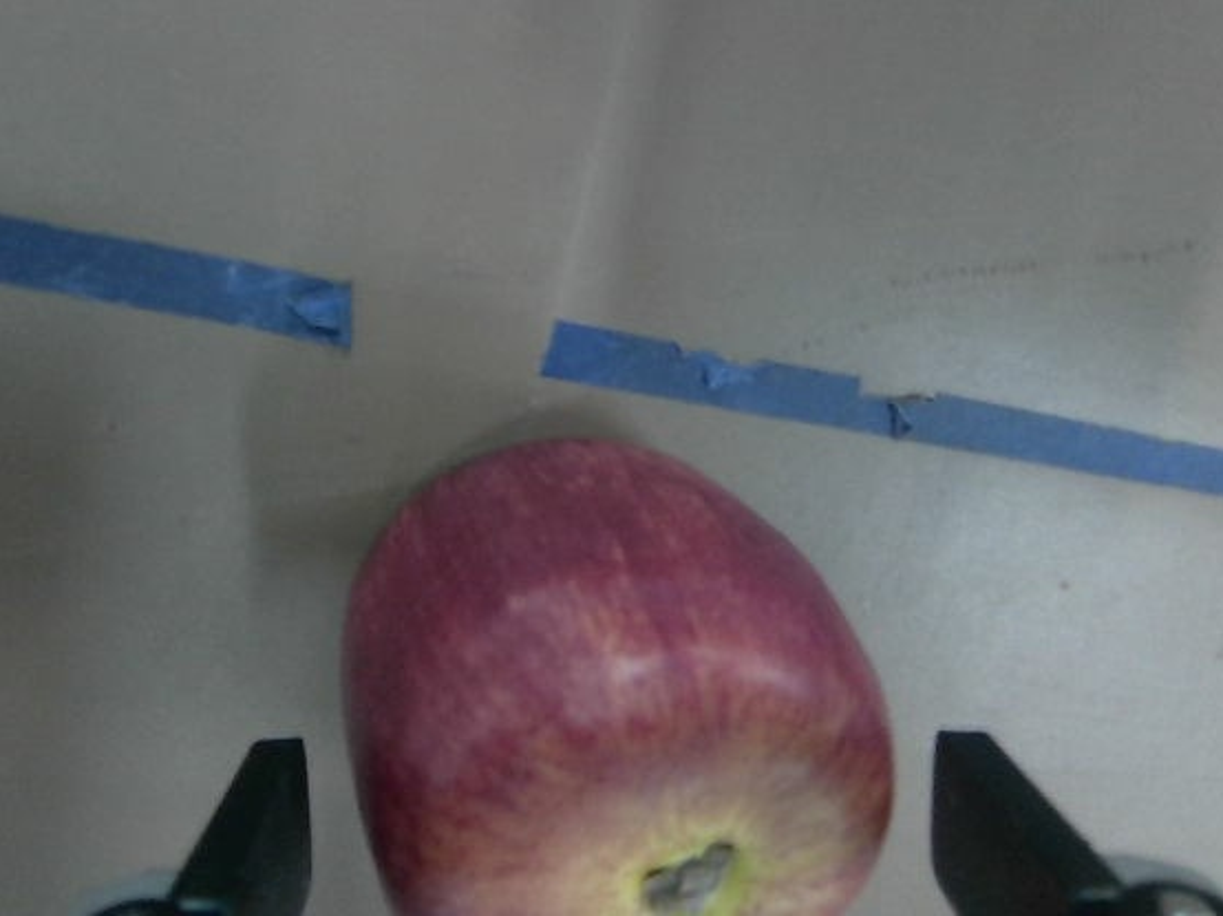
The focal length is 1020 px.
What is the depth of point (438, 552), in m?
0.145
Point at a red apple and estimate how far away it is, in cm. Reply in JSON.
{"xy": [619, 711], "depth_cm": 12.6}
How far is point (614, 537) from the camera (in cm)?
13.8
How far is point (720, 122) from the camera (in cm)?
16.7
